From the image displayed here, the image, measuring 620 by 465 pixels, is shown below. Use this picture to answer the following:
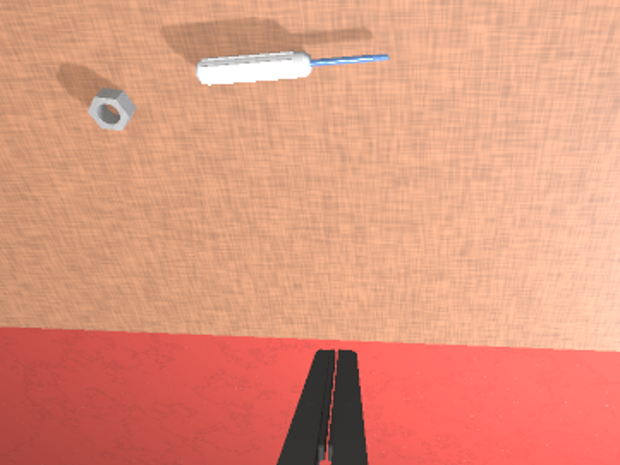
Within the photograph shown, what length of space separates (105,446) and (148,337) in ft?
2.338

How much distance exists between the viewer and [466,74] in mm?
369

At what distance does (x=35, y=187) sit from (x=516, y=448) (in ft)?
5.706

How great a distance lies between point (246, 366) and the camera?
1.722 metres

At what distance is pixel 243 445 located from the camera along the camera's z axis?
2.032 m

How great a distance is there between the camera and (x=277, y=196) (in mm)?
464

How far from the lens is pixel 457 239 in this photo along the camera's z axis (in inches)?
18.32

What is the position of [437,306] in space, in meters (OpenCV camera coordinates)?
(0.116, 0.066, 0.522)

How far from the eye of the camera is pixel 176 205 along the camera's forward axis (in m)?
0.487

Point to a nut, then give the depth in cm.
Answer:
(105,114), 43.0 cm

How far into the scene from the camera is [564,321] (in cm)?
51.1

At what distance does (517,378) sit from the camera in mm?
1582

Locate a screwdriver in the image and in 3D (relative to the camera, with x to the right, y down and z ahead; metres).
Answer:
(268,66), at (-0.026, -0.107, 0.371)

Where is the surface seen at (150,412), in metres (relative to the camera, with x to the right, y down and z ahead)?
(-0.507, 0.577, 1.969)
